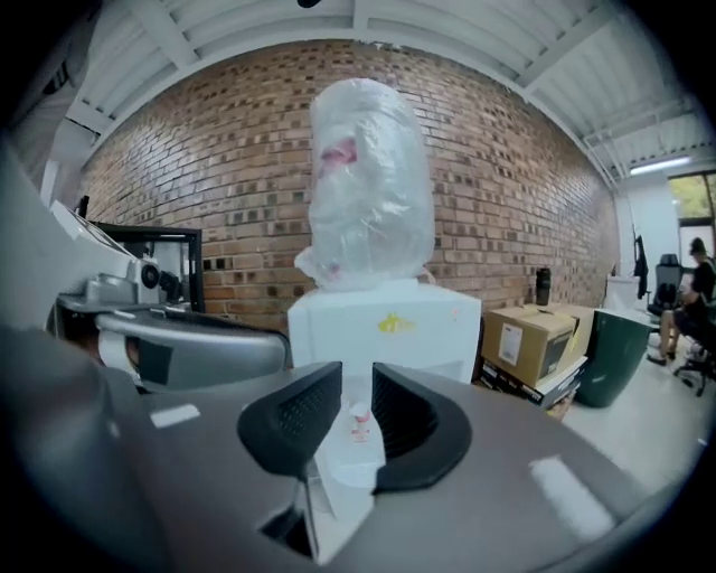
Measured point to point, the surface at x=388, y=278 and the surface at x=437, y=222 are 52.1 cm apart.
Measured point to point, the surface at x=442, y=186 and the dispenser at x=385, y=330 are 71.6 cm apart.
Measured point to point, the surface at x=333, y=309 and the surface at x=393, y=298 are 8.2 cm apart.
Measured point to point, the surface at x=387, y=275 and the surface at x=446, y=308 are 10.5 cm apart.
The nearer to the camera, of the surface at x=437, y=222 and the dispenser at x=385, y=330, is the dispenser at x=385, y=330.
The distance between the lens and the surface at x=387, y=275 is 27.6 cm.
